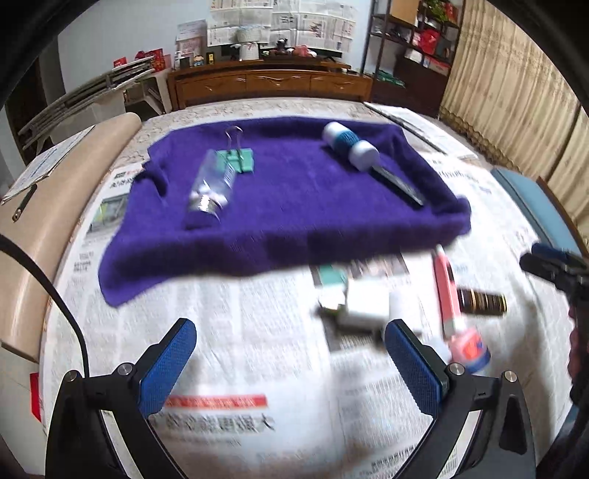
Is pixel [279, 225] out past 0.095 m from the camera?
Yes
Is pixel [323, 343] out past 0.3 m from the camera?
No
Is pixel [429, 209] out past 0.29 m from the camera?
No
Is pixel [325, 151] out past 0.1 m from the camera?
Yes
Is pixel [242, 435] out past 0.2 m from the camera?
No
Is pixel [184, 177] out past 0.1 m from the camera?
Yes
